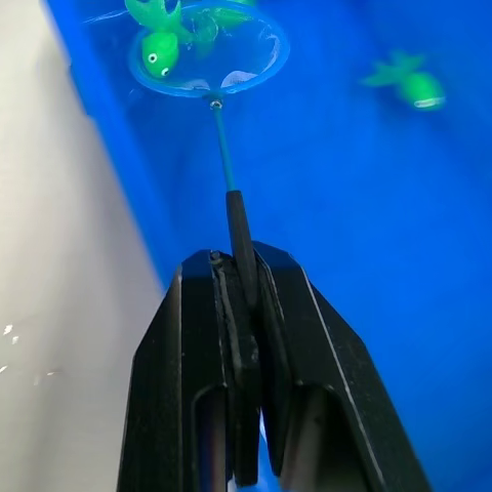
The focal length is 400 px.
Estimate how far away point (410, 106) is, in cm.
21.6
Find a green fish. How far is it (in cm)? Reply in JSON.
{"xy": [419, 87], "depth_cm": 21.0}
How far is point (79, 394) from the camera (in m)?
0.17
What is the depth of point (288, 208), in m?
0.19
